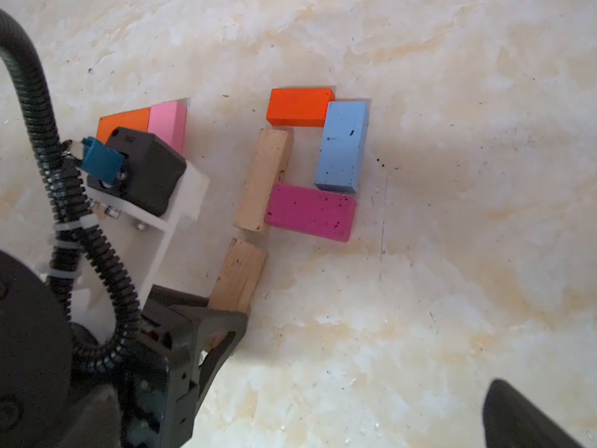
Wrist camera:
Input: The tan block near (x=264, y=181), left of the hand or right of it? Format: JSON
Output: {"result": "left"}
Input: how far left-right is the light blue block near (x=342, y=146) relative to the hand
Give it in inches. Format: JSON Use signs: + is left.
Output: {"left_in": -1.3}
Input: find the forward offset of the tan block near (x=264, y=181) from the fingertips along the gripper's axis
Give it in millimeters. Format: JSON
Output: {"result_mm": 193}
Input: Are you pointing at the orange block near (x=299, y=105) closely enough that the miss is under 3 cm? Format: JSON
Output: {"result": true}
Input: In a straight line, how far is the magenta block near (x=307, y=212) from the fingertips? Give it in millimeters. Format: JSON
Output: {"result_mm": 170}
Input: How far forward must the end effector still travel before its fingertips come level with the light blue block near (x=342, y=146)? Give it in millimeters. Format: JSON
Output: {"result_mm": 190}
